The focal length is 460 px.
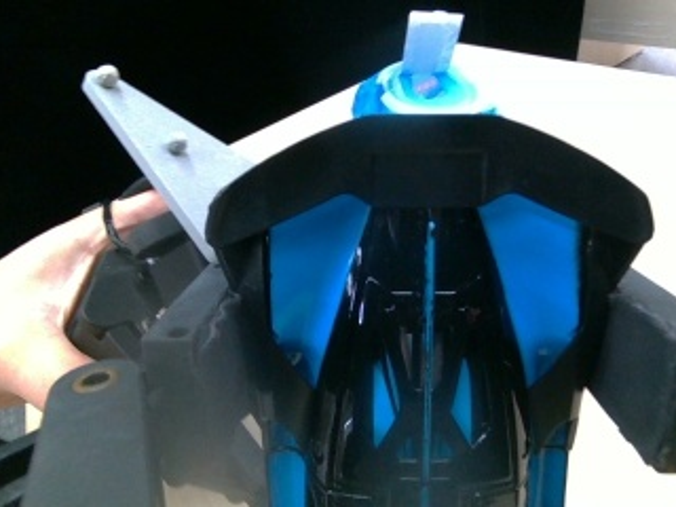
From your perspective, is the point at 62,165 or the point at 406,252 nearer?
the point at 406,252

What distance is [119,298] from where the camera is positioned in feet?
0.51

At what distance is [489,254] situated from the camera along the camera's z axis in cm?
7.0

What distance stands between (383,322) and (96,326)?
111 mm

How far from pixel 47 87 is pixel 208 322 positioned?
72.8 cm

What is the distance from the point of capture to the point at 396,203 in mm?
64

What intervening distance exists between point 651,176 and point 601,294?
0.31 metres

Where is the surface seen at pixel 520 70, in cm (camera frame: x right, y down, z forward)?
(21.1, -21.1, 51.3)

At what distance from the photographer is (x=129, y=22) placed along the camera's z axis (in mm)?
648

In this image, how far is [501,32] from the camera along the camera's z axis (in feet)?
3.56

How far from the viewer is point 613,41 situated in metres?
1.68

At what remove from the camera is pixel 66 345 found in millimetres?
155

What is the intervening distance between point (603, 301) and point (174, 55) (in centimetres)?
74.2

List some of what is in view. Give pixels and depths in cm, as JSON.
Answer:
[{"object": "black-and-blue gadget", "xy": [432, 275], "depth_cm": 7.2}]

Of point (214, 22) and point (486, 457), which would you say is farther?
point (214, 22)

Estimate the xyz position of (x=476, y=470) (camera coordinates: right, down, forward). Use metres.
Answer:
(0.024, 0.038, 0.079)

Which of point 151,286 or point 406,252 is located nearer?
point 406,252

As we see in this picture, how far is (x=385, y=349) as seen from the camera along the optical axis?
0.248 feet
